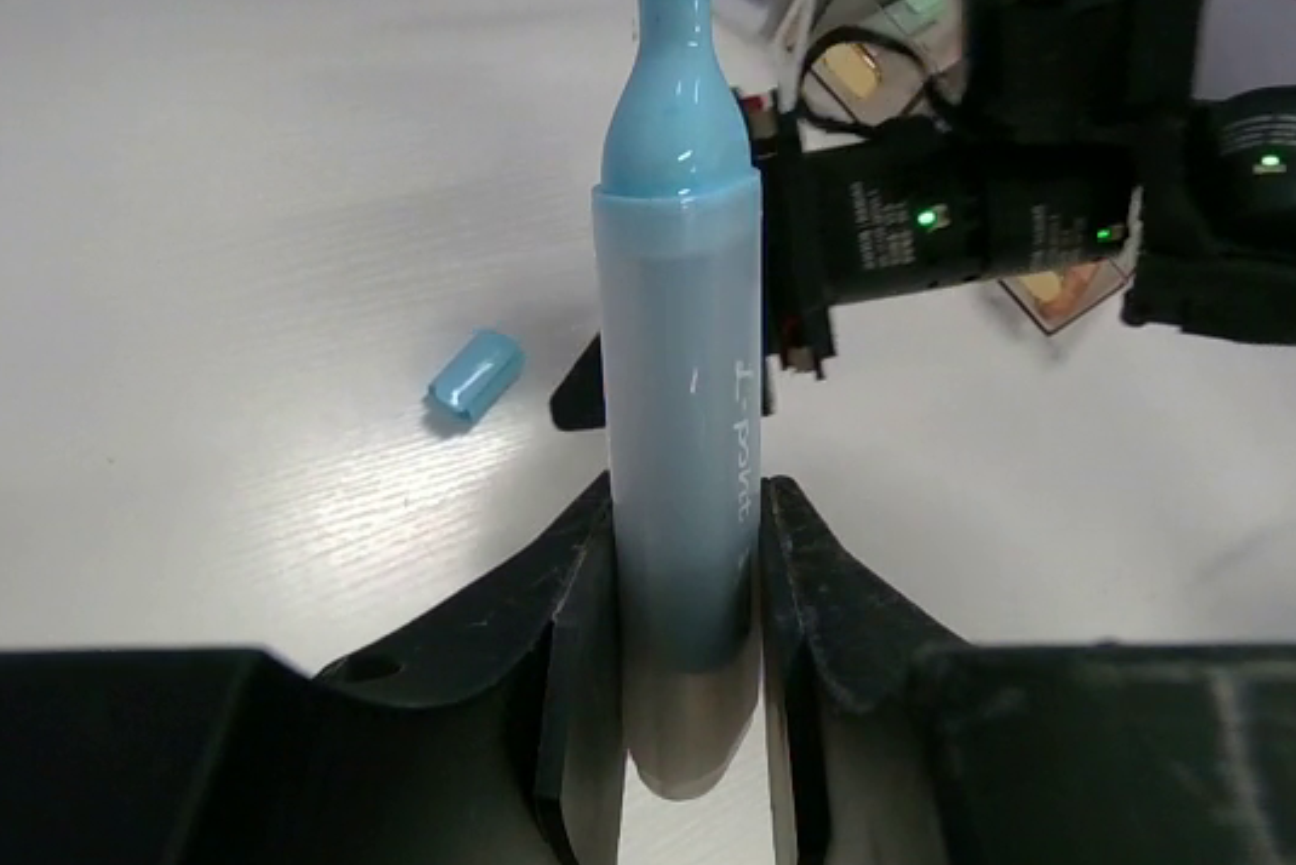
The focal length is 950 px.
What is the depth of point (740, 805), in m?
0.37
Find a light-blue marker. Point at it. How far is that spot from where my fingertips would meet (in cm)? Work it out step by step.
Where the fingertips would meet: at (698, 490), depth ≈ 14.9 cm
Light-blue marker: at (677, 197), depth ≈ 9.0 cm
Ahead = object depth − fingertip depth = 9.0 − 14.9 = -5.9 cm
Right of the fingertips ≈ 0.0 cm
Down from the fingertips ≈ -3.4 cm
Total distance = √(ahead² + right² + down²) = √((-5.9)² + 0.0² + (-3.4)²) = 6.8 cm
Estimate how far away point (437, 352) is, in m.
0.40
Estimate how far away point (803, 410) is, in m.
0.47
